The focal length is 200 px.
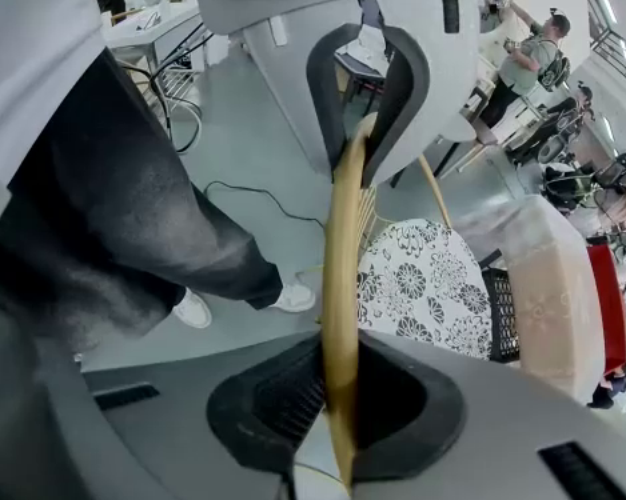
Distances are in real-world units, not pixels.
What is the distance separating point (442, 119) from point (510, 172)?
3.010 meters

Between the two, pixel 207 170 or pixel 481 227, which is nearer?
pixel 481 227

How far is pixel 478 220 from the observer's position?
55.0 centimetres

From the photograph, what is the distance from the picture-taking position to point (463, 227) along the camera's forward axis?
23.99 inches

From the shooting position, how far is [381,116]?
94mm

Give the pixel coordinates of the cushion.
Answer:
[423,283]

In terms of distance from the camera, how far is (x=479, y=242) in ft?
1.854

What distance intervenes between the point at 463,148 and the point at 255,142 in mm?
1291

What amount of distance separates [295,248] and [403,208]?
26.46 inches

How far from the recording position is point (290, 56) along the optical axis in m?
0.064

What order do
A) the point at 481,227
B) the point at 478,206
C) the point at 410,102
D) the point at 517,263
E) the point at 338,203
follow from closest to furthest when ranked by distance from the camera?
the point at 410,102, the point at 338,203, the point at 517,263, the point at 481,227, the point at 478,206

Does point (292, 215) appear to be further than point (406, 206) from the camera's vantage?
No

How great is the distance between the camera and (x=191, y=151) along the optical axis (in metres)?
0.911

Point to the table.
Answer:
[546, 290]

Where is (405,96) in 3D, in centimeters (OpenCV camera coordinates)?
(4.2, -7.3, 7.3)

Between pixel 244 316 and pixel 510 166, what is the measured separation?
129.30 inches

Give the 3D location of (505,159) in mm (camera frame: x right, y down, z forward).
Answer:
(2490, -1146, 1768)

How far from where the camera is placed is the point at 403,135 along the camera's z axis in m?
0.086

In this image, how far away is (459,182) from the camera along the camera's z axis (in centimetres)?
130.1
